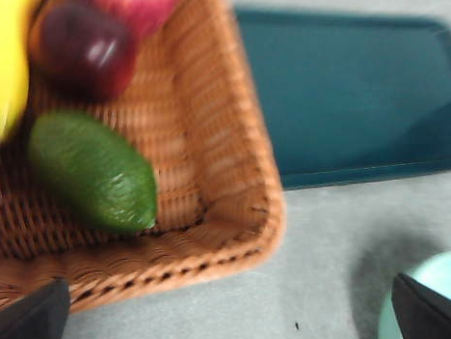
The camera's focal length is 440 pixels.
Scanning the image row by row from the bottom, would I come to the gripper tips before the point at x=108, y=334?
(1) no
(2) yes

1

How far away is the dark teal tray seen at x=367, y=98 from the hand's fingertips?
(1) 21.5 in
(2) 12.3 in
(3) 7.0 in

2

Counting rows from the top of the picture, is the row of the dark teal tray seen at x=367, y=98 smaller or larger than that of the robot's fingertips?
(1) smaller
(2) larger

1

